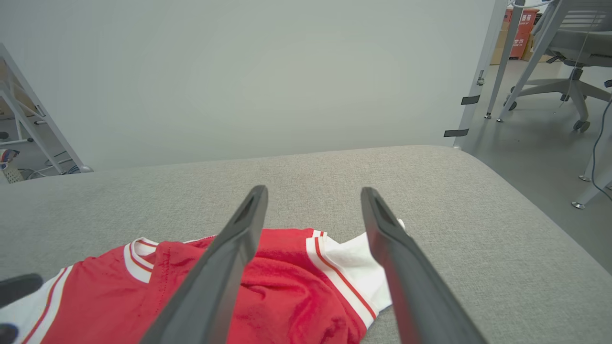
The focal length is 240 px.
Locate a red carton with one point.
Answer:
(524, 28)

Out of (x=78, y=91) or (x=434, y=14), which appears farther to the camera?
(x=78, y=91)

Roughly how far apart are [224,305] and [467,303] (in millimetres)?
244

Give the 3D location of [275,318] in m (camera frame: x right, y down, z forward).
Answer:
(-0.023, 0.114, 0.180)

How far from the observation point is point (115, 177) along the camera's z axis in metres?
0.44

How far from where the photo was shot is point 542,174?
3.596ft

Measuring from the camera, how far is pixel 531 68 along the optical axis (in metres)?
1.21

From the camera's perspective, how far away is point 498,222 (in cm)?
29.2

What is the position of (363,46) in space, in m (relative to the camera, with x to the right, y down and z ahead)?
(0.134, -0.292, 0.538)

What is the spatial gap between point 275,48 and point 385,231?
564 millimetres

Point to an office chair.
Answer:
(568, 52)

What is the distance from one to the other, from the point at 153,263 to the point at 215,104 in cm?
47.3

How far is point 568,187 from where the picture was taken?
101.0 centimetres

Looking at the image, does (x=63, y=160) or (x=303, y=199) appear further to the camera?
(x=63, y=160)

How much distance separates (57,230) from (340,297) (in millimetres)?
406

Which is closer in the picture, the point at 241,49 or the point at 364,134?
the point at 241,49

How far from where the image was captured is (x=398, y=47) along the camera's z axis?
1.764 feet

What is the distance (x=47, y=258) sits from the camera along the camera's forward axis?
0.28 meters

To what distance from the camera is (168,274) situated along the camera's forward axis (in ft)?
0.77
